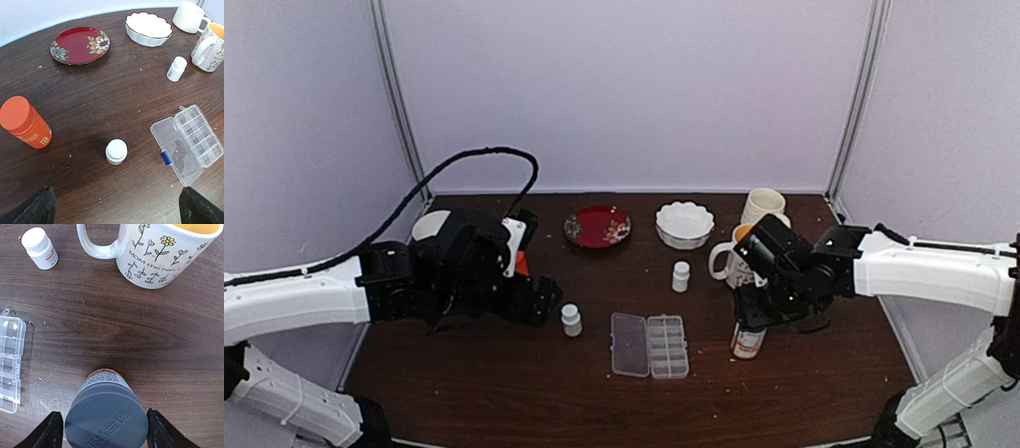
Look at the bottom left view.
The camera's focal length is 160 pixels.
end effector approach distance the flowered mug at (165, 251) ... 6.4 cm
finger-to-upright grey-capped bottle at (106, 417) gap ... 1.1 cm
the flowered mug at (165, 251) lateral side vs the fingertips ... right
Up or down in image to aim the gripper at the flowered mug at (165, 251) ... up
